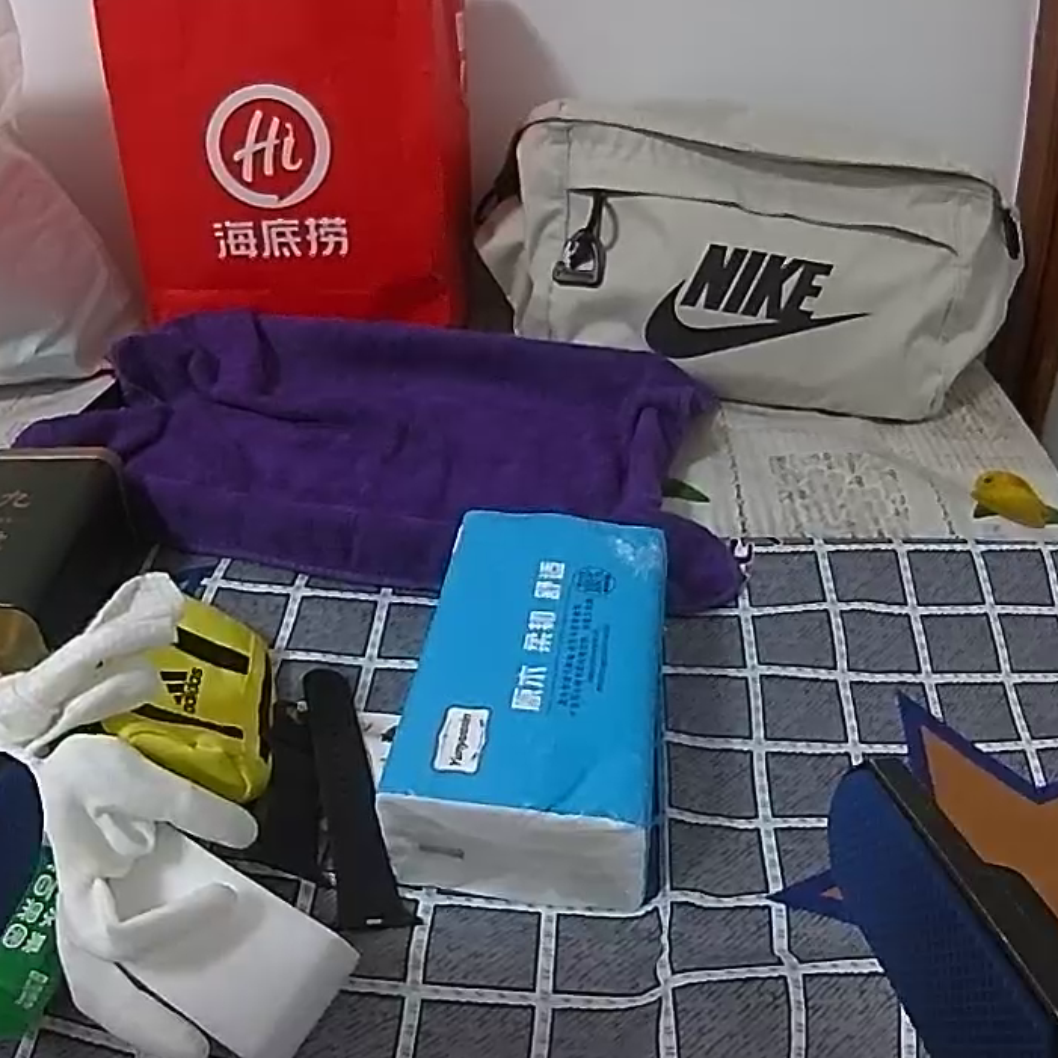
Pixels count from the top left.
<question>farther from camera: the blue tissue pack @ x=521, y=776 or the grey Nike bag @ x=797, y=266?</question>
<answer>grey Nike bag</answer>
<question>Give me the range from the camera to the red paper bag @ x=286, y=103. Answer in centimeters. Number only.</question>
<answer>55.5</answer>
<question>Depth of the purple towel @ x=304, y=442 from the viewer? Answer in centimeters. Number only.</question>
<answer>55.1</answer>
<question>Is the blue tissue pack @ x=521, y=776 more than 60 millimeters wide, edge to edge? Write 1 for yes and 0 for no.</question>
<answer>1</answer>
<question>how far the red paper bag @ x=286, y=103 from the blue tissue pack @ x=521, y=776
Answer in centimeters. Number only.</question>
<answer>45.1</answer>
